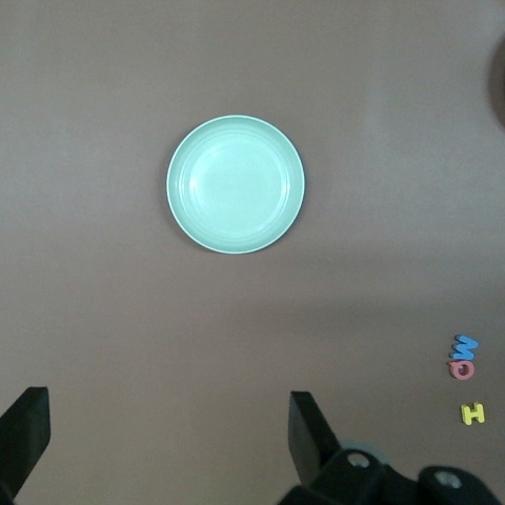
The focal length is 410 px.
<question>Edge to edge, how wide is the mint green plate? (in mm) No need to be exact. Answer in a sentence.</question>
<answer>The mint green plate measures 200 millimetres across.</answer>
